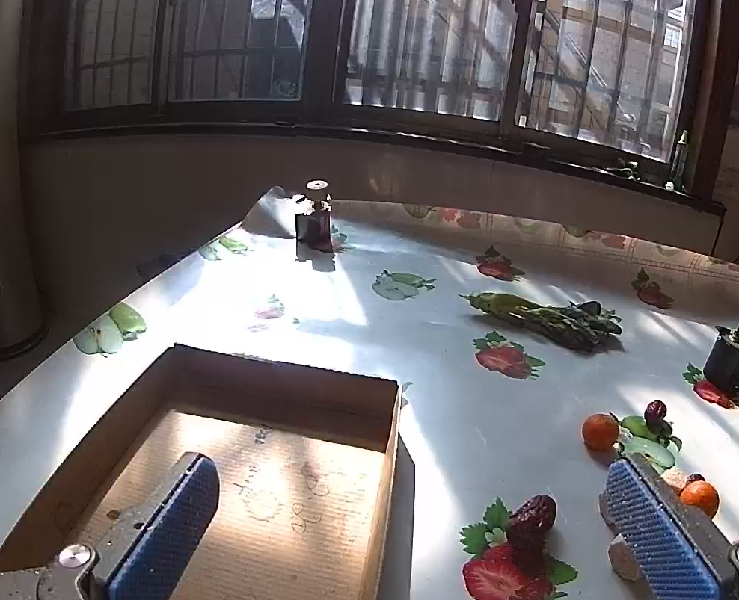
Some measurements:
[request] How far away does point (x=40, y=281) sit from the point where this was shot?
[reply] 1777 millimeters.
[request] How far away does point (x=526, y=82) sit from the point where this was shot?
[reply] 1277 millimeters.
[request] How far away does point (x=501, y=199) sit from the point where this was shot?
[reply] 1314 millimeters.
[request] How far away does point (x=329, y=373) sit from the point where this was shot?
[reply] 359 millimeters.
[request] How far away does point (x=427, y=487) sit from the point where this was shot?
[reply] 302 millimeters.
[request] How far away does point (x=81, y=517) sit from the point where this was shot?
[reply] 240 millimeters.
